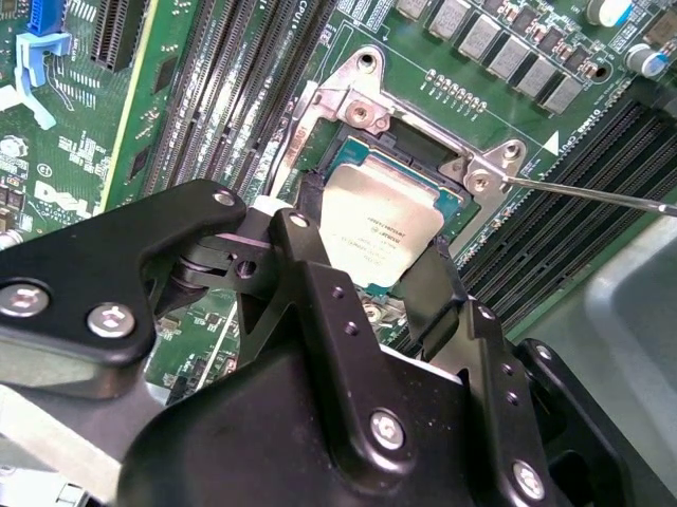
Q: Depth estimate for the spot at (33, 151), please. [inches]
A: Approx. 5.7 inches.
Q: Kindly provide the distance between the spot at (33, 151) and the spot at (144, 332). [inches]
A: Approx. 4.8 inches.
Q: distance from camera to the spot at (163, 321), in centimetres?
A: Approx. 19.1 centimetres.
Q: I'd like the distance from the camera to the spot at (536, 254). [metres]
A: Approx. 0.160 metres.
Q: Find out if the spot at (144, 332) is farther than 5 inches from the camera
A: Nope.
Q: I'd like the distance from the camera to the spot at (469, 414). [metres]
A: Approx. 0.083 metres.
